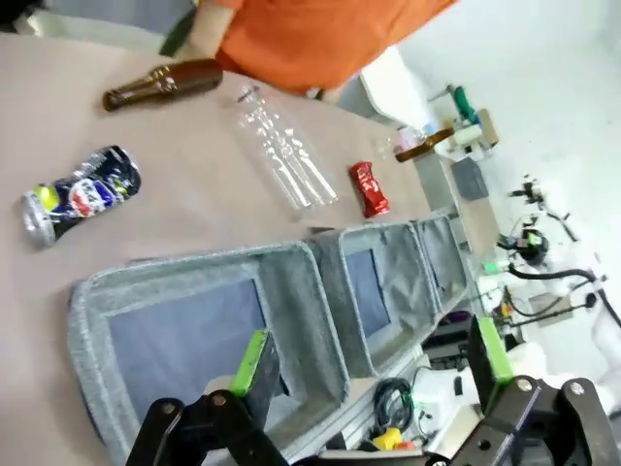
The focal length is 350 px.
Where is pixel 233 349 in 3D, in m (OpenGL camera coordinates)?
(-0.094, -0.135, -0.404)

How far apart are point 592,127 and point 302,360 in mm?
3313

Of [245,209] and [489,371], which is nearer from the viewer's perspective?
[489,371]

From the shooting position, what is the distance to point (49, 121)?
0.300m

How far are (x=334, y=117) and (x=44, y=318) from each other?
721 mm

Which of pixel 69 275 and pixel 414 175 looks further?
pixel 414 175

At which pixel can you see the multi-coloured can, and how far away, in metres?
(79, 190), 0.281 metres

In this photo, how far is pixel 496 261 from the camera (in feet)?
6.838

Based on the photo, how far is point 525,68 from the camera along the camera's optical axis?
256.3 centimetres

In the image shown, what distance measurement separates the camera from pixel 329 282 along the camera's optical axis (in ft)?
1.588

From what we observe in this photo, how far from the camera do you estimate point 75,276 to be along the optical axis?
29.2 cm

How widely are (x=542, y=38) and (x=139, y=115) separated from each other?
10.758ft

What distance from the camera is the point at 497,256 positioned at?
2.195 m

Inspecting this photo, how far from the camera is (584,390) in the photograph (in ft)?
0.240

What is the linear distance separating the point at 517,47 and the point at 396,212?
2.708m

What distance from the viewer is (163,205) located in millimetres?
398

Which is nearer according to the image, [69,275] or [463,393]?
[69,275]

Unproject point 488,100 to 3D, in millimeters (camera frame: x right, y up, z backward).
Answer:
(1667, 1291, -2834)
